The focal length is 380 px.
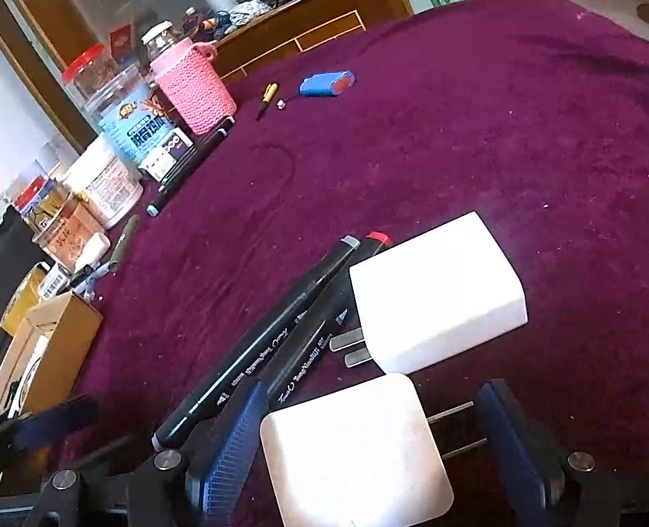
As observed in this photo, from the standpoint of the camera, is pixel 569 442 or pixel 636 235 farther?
pixel 636 235

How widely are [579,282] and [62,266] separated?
1.768 ft

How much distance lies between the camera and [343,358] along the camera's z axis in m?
0.154

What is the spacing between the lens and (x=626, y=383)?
0.301ft

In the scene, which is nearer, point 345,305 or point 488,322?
point 488,322

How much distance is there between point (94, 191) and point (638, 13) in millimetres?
3421

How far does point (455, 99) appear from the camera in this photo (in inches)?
10.41

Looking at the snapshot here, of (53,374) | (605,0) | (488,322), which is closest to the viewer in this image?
(488,322)

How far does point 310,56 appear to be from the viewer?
564mm

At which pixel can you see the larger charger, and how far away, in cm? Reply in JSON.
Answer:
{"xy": [440, 296], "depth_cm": 12.3}

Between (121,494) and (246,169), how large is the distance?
32.2 centimetres

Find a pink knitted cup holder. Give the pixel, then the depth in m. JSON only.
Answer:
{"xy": [194, 87], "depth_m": 0.474}

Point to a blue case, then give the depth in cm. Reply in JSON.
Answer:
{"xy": [328, 82], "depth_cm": 38.2}

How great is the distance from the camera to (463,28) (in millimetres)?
382

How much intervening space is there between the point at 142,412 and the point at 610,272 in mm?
253

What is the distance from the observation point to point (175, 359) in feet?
0.710

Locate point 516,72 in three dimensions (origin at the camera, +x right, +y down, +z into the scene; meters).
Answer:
(0.151, -0.160, 0.255)

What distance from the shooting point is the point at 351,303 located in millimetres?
164

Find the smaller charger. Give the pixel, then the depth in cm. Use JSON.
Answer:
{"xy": [356, 460], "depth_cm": 9.3}

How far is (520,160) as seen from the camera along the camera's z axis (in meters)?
0.187

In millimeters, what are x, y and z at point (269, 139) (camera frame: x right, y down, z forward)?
(-58, -127, 378)

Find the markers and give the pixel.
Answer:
(266,345)
